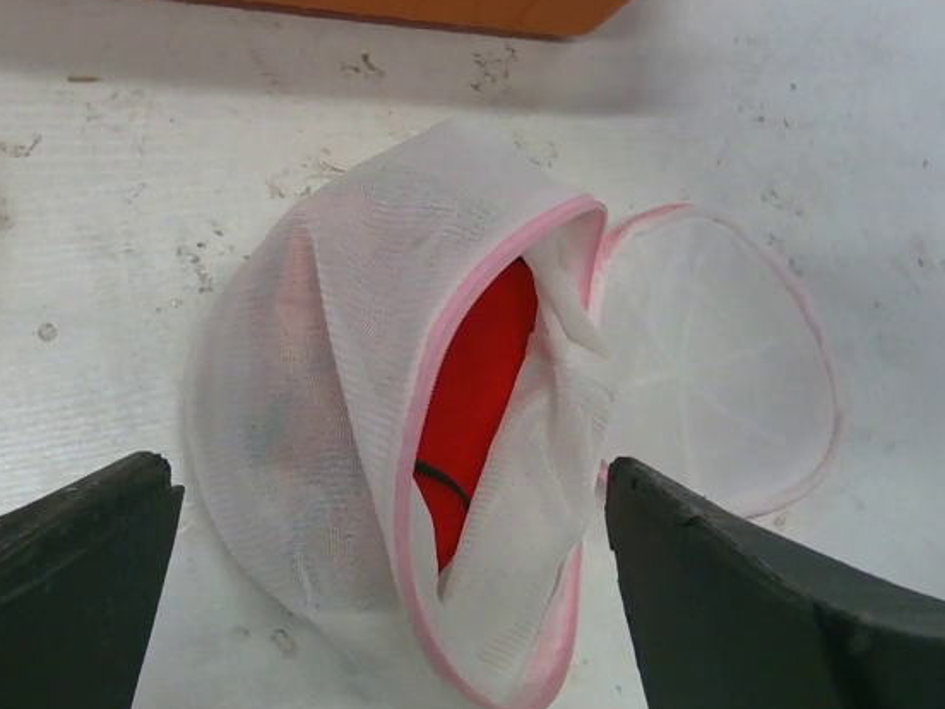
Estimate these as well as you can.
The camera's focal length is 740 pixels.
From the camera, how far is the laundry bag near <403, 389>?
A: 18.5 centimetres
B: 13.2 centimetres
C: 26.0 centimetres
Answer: A: 18.5 centimetres
